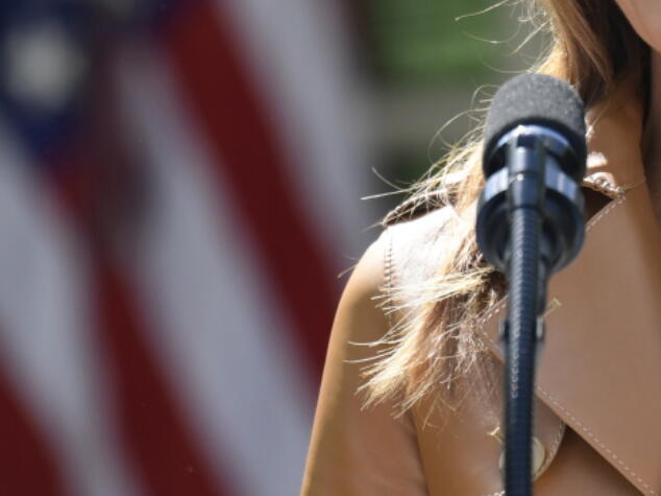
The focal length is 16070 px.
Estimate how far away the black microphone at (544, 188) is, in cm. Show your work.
Edge pixels: (516, 75), (507, 271)
Actual span parallel to the image plane: about 8.0 cm
Span in pixels = sqrt((516 - 507)^2 + (271 - 75)^2) = 196 px
Depth = focal length * actual span / span in pixels = 16070 * 8.0 / 196 = 655.9 cm
